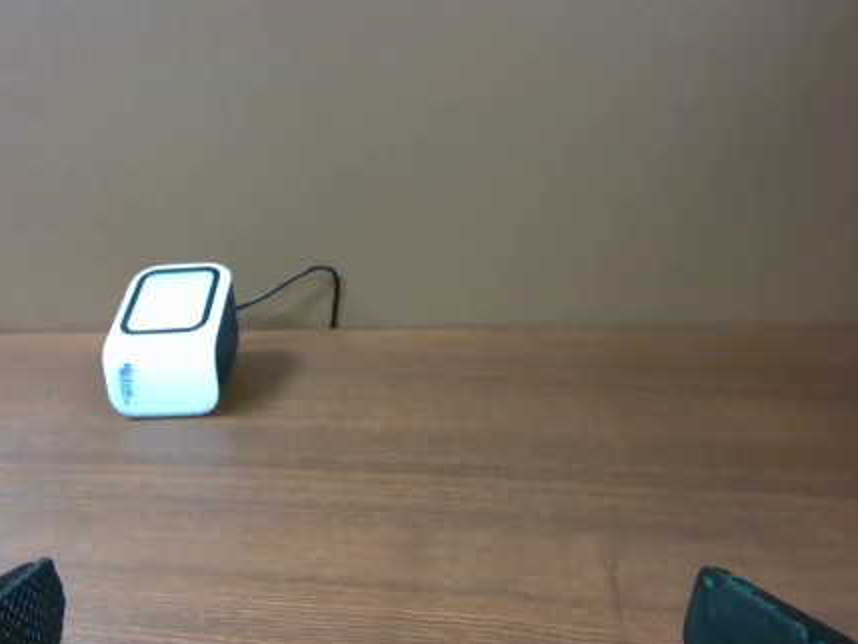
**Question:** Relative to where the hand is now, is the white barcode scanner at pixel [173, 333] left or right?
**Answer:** left

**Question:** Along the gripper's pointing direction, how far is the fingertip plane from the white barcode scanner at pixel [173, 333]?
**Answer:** about 38.5 cm

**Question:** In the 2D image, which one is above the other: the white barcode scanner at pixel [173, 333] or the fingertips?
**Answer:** the white barcode scanner at pixel [173, 333]

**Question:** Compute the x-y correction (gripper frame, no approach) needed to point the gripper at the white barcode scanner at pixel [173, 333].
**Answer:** left by 15.6 cm and down by 11.7 cm

